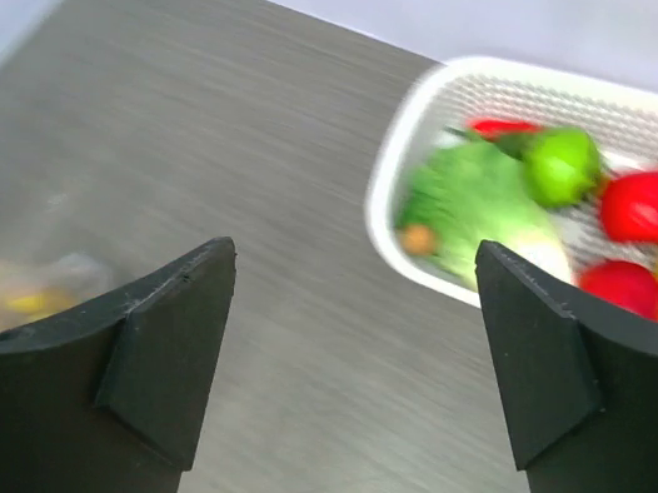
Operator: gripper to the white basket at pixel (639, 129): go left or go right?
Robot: right
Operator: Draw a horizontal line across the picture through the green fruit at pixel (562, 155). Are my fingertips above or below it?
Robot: below
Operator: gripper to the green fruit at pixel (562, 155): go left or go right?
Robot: right
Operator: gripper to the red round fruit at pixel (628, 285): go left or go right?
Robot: right
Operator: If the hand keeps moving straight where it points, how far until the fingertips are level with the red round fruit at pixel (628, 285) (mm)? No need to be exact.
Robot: roughly 118 mm
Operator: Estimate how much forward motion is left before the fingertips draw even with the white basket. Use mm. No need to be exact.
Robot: roughly 276 mm
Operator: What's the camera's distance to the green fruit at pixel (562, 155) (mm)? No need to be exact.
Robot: roughly 433 mm
